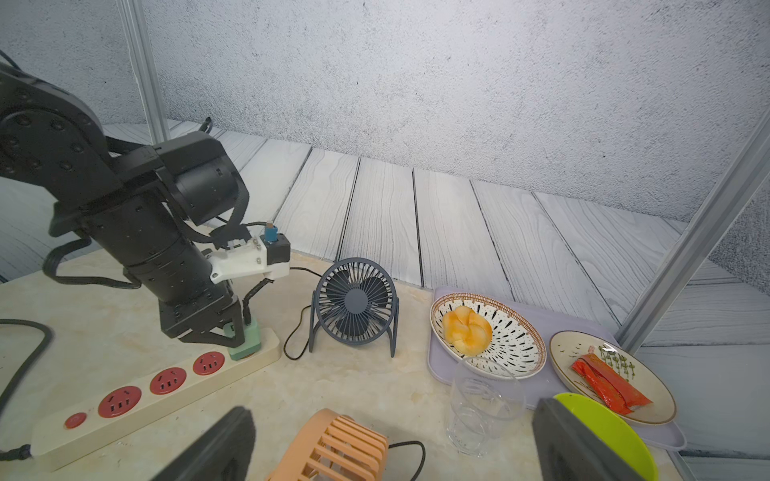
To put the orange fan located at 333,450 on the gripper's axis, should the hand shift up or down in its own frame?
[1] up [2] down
2
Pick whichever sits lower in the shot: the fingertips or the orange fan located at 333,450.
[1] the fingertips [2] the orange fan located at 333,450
2
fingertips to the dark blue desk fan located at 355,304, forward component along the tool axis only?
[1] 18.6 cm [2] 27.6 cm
2
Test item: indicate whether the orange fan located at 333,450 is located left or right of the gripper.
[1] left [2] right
1
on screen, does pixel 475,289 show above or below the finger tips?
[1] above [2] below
1
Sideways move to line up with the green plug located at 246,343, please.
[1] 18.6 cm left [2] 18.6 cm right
1
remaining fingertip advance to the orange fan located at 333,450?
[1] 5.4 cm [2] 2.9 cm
1
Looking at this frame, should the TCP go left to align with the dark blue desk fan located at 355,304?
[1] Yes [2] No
1
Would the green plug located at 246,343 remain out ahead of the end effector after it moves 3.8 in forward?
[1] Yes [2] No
1
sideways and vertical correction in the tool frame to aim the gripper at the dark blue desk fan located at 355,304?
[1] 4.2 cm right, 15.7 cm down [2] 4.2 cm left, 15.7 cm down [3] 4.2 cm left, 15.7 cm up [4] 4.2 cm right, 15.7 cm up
2
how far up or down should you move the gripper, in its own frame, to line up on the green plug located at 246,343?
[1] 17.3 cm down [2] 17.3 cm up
1
